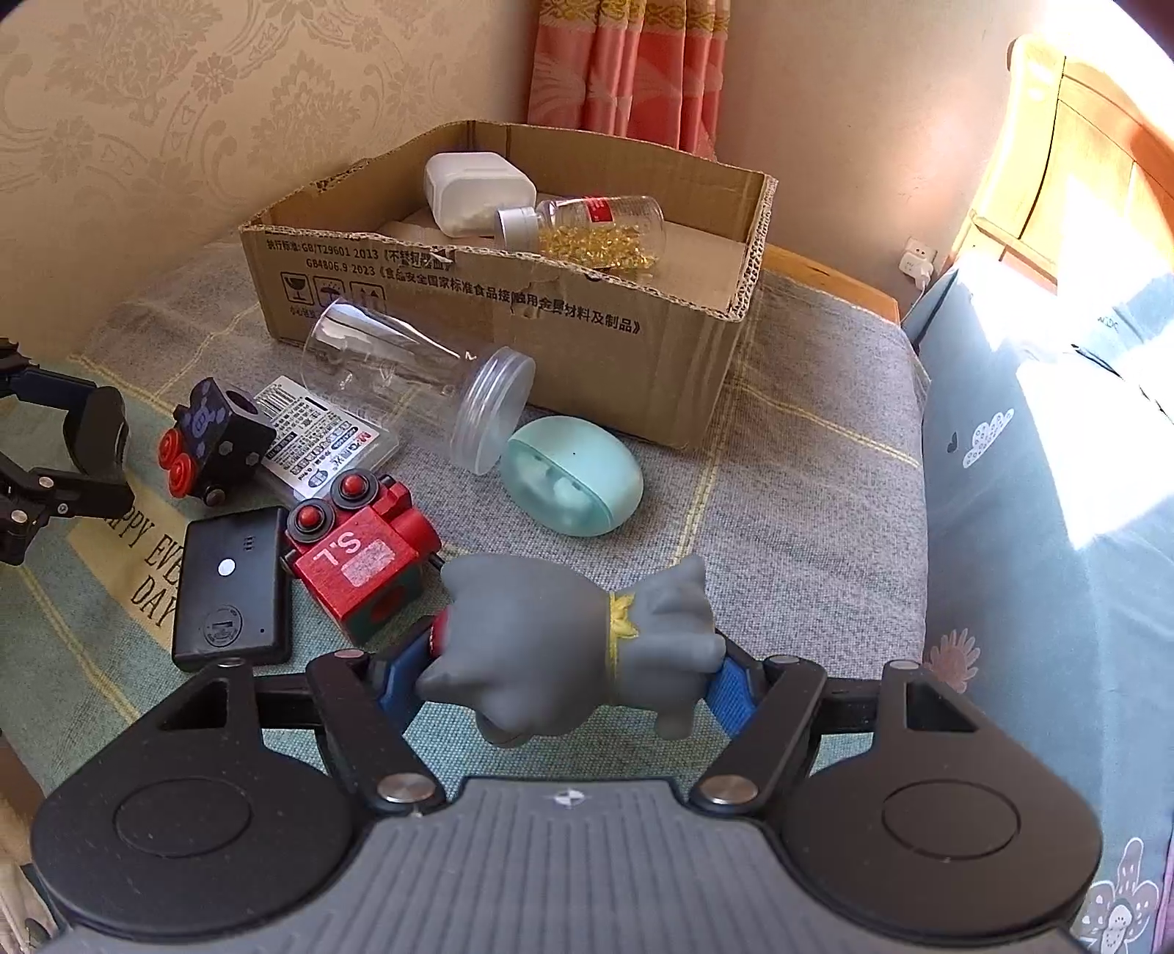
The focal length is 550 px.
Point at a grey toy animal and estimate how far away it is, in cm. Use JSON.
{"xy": [536, 647], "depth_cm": 11.1}
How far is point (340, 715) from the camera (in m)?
0.072
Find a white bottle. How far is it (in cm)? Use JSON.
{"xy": [467, 187], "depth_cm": 29.7}
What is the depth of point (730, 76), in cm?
96.3
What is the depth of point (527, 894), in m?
0.041
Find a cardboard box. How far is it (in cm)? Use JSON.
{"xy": [637, 359], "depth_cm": 21.0}
